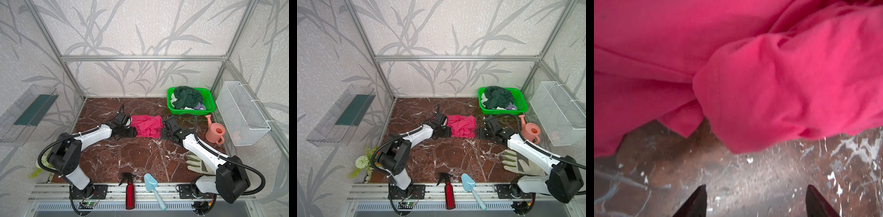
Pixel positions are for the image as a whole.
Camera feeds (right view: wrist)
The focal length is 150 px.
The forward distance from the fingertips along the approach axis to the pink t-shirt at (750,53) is 0.03 m.
